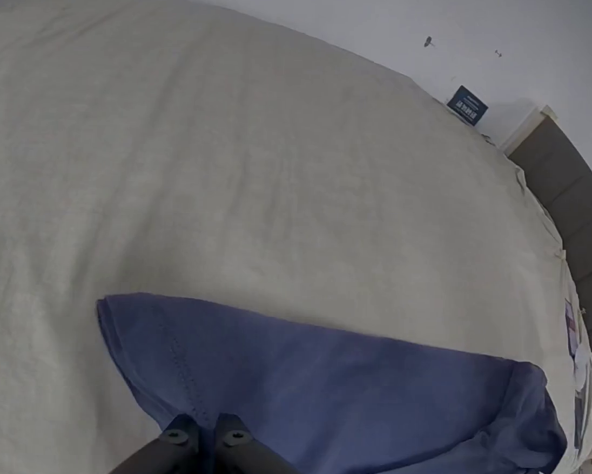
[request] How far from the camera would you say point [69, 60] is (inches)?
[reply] 12.8
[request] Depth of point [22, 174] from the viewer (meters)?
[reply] 0.206
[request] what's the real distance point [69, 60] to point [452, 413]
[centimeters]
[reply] 67.5
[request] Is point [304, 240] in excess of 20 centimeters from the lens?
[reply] yes
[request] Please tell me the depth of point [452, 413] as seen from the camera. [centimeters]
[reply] 27.1
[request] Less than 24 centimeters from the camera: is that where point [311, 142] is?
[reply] no
